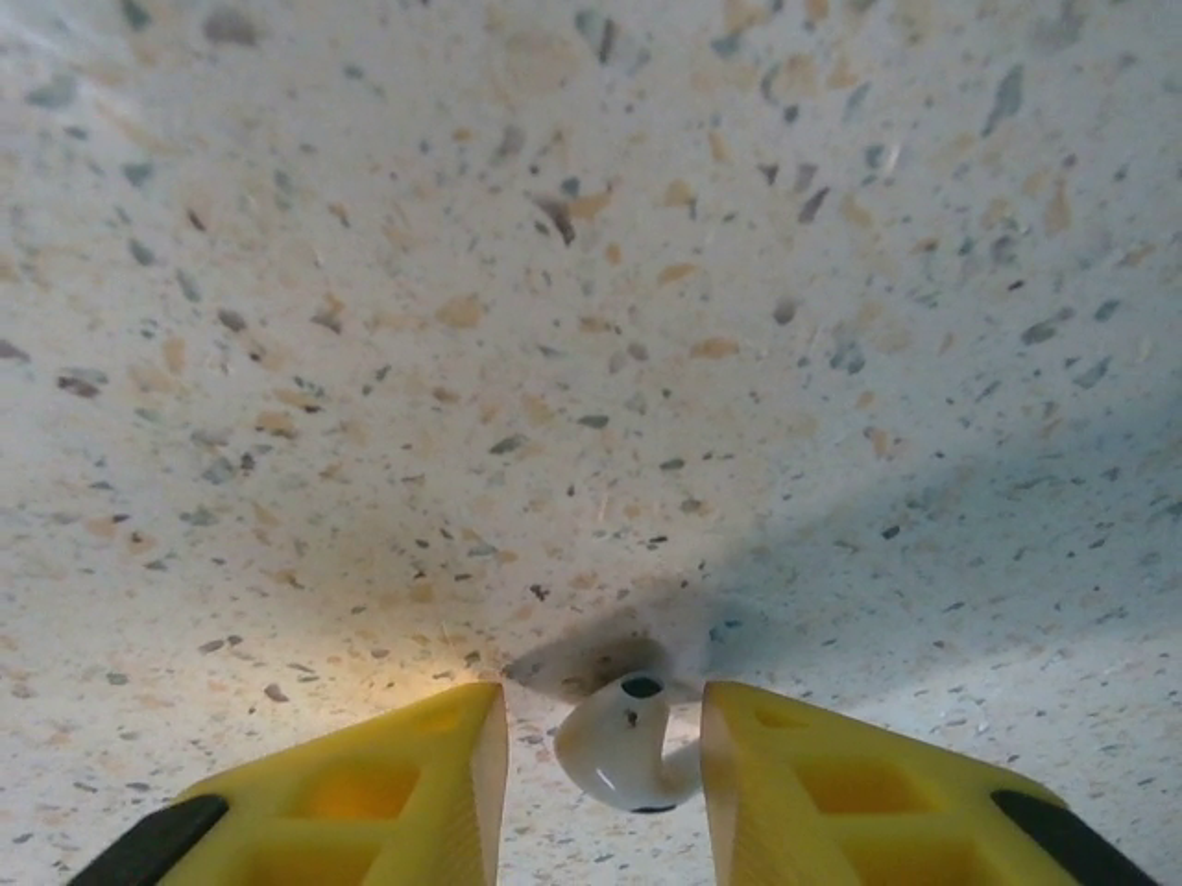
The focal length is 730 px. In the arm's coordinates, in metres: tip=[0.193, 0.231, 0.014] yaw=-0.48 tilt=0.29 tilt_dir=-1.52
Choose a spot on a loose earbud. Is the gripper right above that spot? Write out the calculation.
Loose earbud: pixel (627, 741)
Going straight down, the gripper lands at: (604, 718)
Offset right in the image ~ 0.001 m
Offset up in the image ~ 0.002 m
Image right, in the arm's axes = (cos(yaw), sin(yaw)) = (cos(-0.48), sin(-0.48)) = (0.887, -0.462)
Image up, in the arm's axes = (-sin(yaw), cos(yaw)) = (0.462, 0.887)
Move = offset right * image right + offset up * image up = 0.001 * (0.887, -0.462) + 0.002 * (0.462, 0.887) = (0.002, 0.001) m
Goal = tip + move = (0.193, 0.231) + (0.002, 0.001) = (0.195, 0.232) m
Length of the move = sqrt(0.002**2 + 0.001**2) = 0.002 m
Lined up (within 0.02 m)? 0.002 < 0.02, so yes
